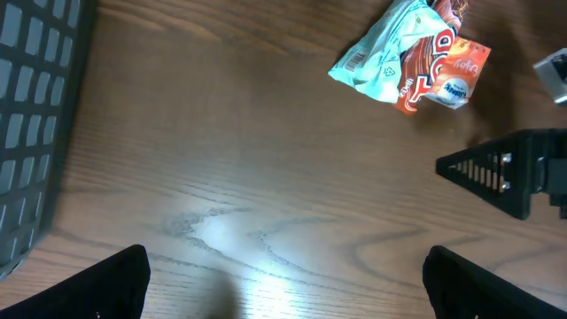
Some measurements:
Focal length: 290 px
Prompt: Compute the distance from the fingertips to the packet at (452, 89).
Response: 30.6 cm

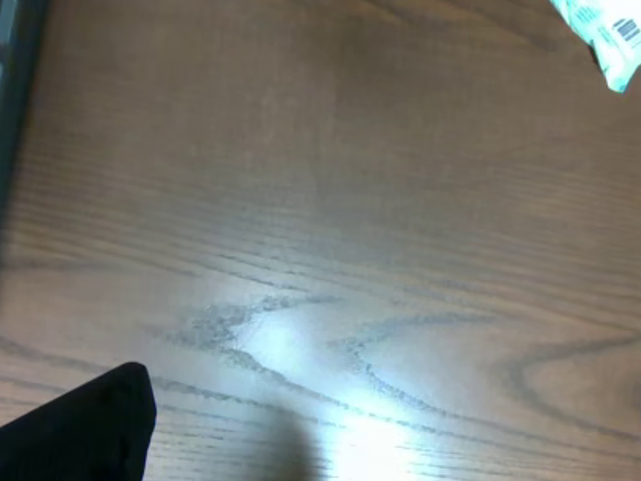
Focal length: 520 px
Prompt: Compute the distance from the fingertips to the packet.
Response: 27.9 cm

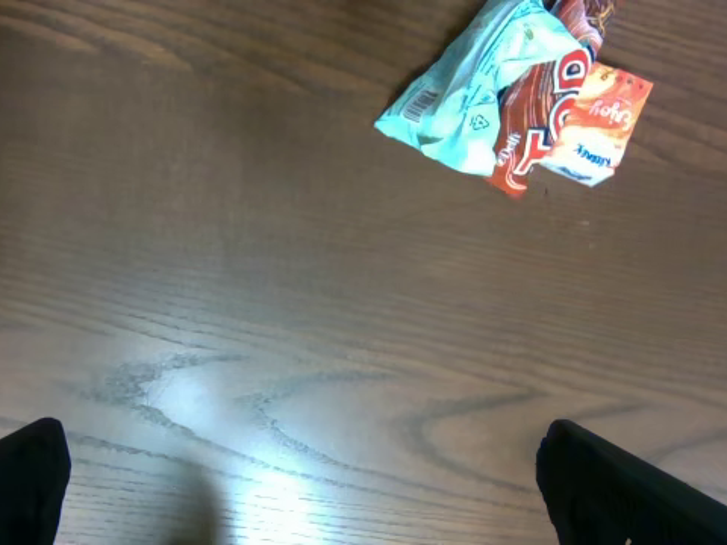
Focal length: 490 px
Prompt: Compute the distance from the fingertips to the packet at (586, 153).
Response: 30.7 cm

